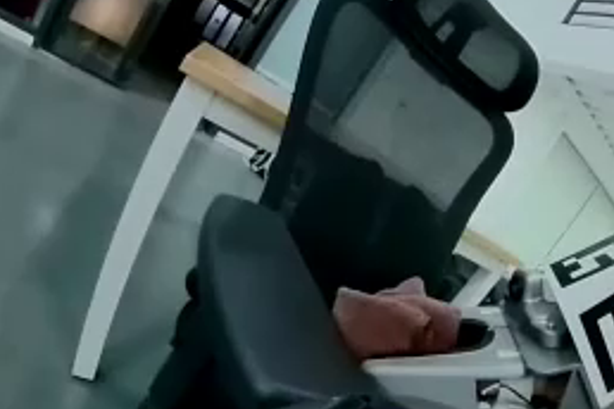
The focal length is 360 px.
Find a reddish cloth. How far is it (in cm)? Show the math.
Position in the image: (396, 322)
Opposite edges: (338, 327), (456, 312)
Span in the image = √((456 − 338)² + (327 − 312)²) = 119 px
Real span ≈ 7.3 cm
Depth = focal length × real span / span in the image = 360 × 7.3 / 119 = 22.1 cm
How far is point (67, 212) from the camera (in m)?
1.050
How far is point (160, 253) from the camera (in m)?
1.223
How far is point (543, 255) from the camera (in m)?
4.649
